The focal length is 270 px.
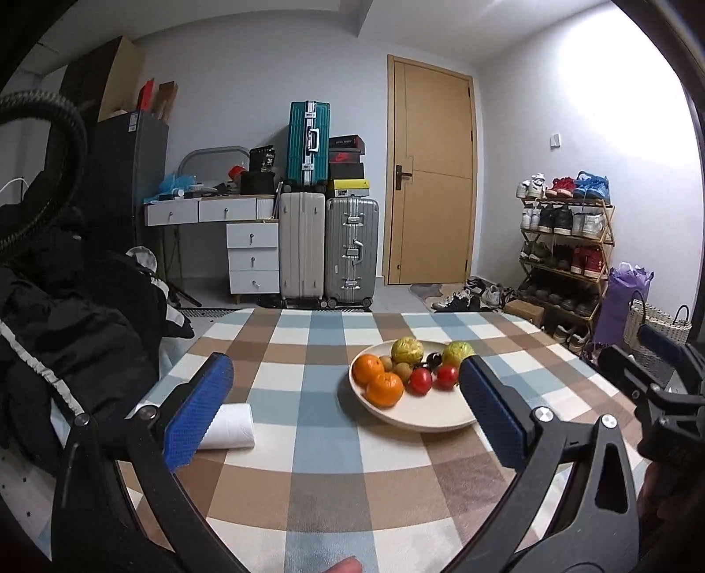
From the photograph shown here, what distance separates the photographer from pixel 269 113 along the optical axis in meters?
2.094

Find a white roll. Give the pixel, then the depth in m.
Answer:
(231,426), 0.242 m

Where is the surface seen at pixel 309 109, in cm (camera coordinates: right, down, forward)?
(-28.2, -133.4, 184.9)

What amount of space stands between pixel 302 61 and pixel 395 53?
96.2cm

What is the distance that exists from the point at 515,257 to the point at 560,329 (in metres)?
1.020

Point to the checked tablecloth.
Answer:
(317, 441)

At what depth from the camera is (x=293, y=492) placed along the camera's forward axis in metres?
0.197

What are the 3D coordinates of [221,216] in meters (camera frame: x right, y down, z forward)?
(-0.905, -0.446, 1.804)

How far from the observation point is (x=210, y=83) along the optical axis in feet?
6.311

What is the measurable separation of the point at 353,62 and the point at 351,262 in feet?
6.572

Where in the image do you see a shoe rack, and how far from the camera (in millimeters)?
(563,256), 1406 millimeters

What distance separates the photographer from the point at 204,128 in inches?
80.36

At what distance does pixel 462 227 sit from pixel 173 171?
297.5 centimetres

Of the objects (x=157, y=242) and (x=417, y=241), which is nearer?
(x=157, y=242)

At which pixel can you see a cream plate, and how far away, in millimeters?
(422,417), 307 millimeters

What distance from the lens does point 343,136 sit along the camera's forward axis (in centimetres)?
201.8

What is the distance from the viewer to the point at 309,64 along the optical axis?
2.008 metres

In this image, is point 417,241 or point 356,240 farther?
point 417,241

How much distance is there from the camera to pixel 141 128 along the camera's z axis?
1.449m

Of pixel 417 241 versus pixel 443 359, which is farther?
pixel 417 241

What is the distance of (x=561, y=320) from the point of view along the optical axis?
1.396 metres
